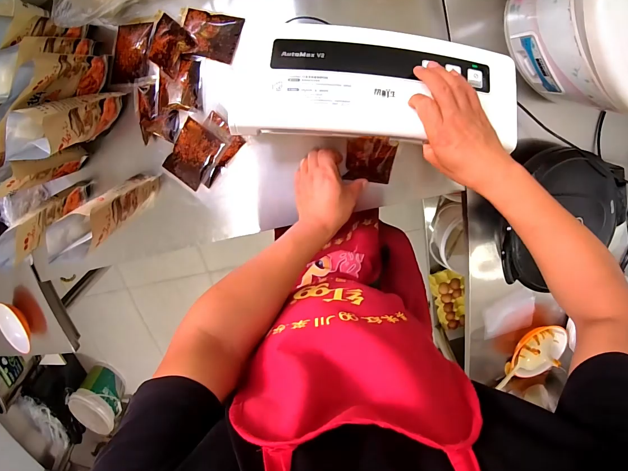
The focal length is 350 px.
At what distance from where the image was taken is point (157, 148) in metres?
0.54

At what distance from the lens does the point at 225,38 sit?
469 mm

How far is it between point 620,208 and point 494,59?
1.377 ft

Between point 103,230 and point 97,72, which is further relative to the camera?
point 97,72

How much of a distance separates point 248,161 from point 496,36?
47.6cm

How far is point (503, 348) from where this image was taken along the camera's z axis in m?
0.71

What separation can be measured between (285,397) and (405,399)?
0.322 ft

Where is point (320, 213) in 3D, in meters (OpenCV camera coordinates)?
(0.009, -0.031, 0.484)

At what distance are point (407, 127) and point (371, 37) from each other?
13.1 centimetres

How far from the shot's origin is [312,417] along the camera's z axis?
0.23m

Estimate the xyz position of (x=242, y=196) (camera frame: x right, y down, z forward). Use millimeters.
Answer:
(-122, -65, 575)

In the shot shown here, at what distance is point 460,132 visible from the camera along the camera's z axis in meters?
0.34

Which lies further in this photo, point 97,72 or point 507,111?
point 97,72

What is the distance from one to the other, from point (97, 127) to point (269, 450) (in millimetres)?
510

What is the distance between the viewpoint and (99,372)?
1652 millimetres

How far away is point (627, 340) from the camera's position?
22.5cm

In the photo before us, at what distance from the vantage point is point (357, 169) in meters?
0.53

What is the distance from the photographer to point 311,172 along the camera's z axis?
503mm

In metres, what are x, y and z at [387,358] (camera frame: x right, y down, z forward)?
(0.065, 0.115, 0.301)

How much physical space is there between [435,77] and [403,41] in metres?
0.10
